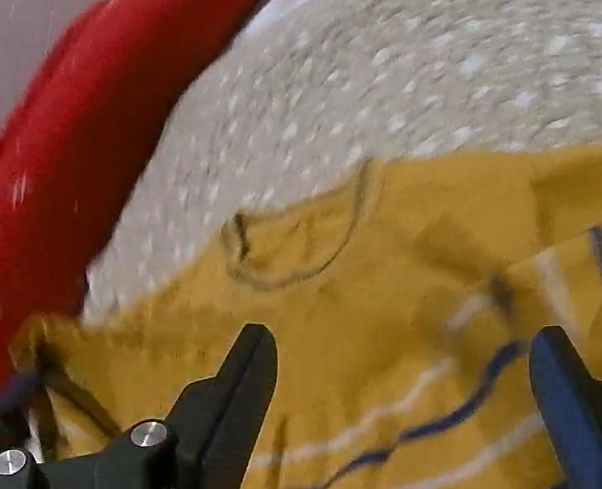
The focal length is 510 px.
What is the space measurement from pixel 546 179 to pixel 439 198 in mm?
56

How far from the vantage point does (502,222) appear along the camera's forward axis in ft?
0.662

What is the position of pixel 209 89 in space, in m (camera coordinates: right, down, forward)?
(-0.107, -0.170, 0.549)

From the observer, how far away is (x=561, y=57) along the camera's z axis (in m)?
0.227

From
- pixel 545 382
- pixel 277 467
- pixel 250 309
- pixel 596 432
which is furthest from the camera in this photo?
pixel 250 309

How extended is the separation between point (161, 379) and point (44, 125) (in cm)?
40.7

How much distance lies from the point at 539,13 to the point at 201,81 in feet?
1.466

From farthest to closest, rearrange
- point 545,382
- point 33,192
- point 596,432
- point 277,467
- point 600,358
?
1. point 33,192
2. point 277,467
3. point 600,358
4. point 545,382
5. point 596,432

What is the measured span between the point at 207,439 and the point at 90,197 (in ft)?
1.814

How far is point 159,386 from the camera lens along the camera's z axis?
0.319m

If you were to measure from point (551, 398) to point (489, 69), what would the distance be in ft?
0.735

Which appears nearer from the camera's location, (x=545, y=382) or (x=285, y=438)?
(x=545, y=382)

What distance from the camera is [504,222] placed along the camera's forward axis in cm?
20.2

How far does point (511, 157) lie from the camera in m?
0.210

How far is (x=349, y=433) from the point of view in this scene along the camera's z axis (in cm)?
20.3

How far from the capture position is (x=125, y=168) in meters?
0.599

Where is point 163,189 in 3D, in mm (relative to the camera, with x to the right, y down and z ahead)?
(-148, -56, 527)

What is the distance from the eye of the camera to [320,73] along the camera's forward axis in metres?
0.405

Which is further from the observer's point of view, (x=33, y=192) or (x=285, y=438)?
(x=33, y=192)

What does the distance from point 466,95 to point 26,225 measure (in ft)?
1.630

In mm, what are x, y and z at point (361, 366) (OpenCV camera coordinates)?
(25, 54, 219)

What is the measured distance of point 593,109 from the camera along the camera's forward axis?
19.9 centimetres

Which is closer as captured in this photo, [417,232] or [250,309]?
[417,232]
